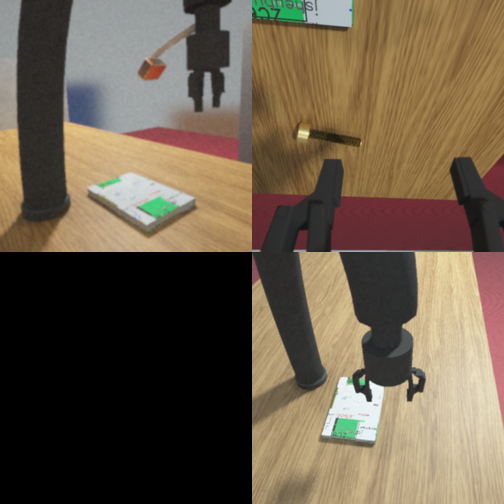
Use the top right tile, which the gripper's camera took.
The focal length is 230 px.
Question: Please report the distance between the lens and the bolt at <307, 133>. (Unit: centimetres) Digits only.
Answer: 33.3

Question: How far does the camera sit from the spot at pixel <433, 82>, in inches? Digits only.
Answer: 11.9

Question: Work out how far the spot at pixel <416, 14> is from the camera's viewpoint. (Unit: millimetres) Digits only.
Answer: 239

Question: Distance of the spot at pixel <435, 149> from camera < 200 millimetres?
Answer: No

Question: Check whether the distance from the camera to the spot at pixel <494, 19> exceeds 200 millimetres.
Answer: Yes

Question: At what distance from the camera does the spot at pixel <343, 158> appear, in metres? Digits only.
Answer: 0.425

